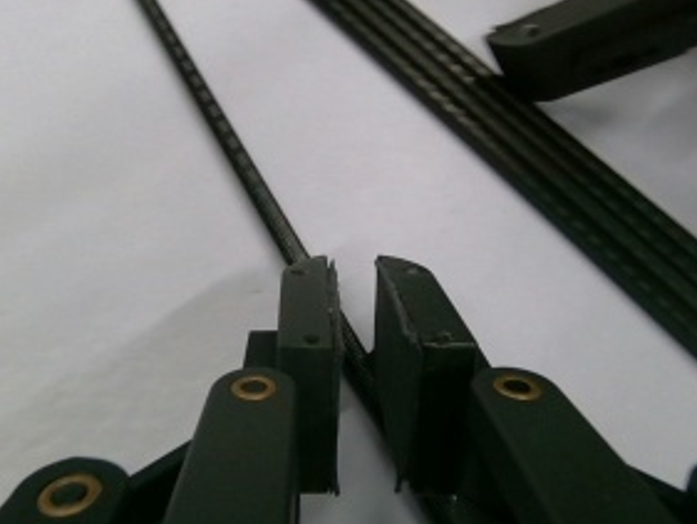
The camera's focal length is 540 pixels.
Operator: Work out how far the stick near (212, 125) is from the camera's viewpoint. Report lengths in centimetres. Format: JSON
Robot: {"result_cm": 12.9}
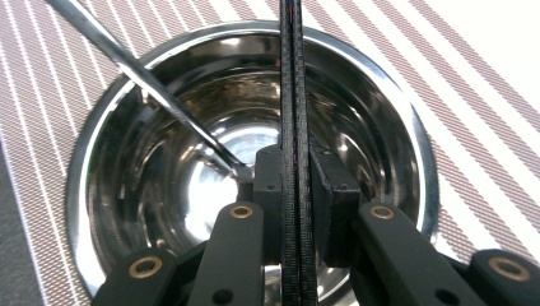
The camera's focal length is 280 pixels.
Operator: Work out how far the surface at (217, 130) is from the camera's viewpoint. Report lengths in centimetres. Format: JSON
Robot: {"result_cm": 15.3}
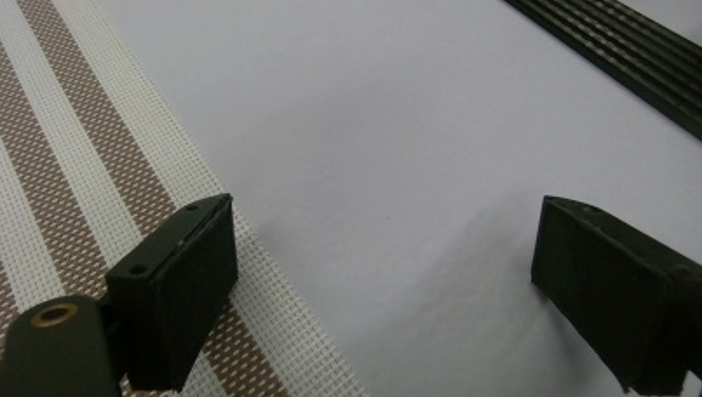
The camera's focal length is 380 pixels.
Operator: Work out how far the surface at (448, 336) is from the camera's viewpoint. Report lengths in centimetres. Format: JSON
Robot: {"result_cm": 9.4}
